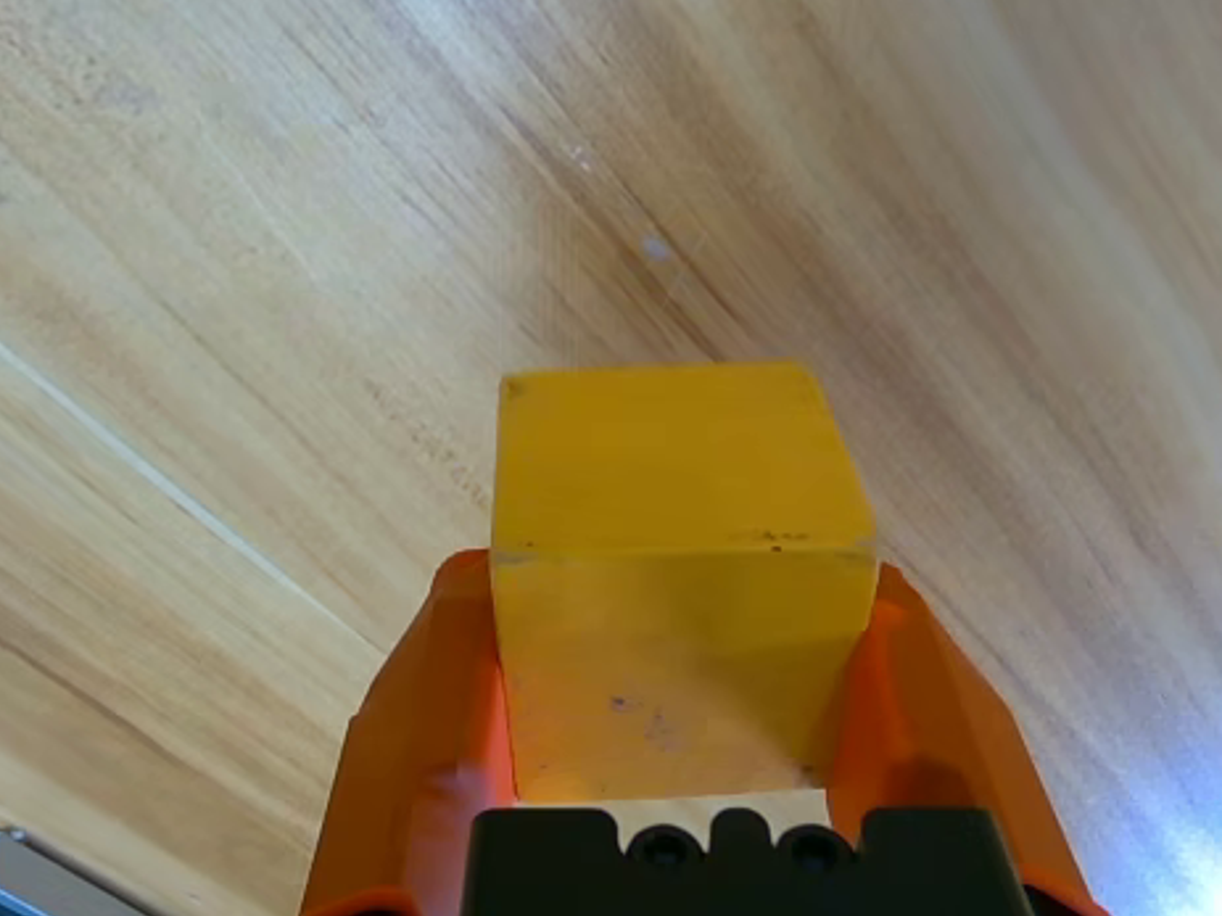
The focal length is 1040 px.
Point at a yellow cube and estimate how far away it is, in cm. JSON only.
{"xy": [684, 523], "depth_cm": 11.3}
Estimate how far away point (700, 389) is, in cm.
13.0
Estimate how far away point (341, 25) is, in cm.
15.1
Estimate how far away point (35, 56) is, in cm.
15.4
